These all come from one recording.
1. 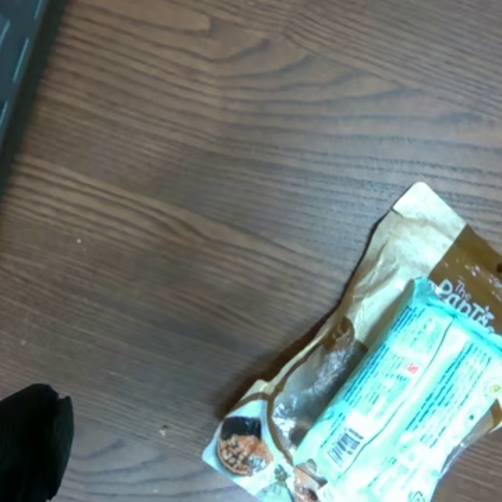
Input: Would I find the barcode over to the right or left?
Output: Right.
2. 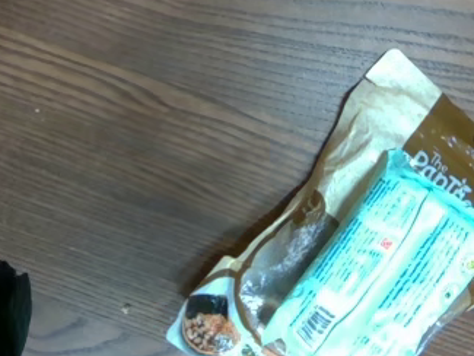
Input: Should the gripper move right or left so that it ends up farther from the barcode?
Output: Left.
